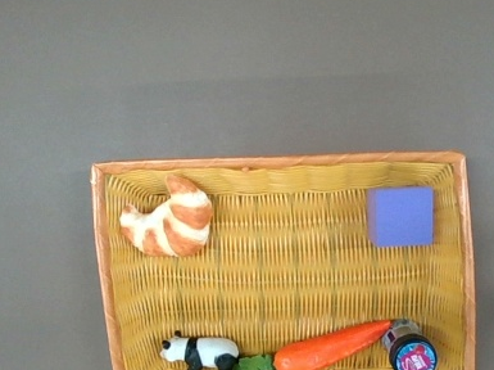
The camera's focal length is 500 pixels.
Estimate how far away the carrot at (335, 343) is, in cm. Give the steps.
Actual size ≈ 14.2 cm
Edge pixels: (277, 369), (388, 320)
Apparent size = √((388 − 277)² + (369 − 320)²) = 121 px
Depth = focal length × actual size ÷ apparent size = 500 × 14.2 ÷ 121 = 58.7 cm
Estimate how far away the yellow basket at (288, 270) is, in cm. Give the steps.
Actual size ≈ 39.7 cm
Edge pixels: (102, 291), (472, 279)
Apparent size = √((472 − 102)² + (291 − 279)²) = 370 px
Depth = focal length × actual size ÷ apparent size = 500 × 39.7 ÷ 370 = 53.6 cm
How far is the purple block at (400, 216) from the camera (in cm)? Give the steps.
Actual size ≈ 6.1 cm
Edge pixels: (400, 188), (400, 246)
Apparent size = 246 − 188 = 58 px
Depth = focal length × actual size ÷ apparent size = 500 × 6.1 ÷ 58 = 52.6 cm
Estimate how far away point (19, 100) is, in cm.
57.1
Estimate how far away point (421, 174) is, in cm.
54.7
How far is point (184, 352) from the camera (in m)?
0.57
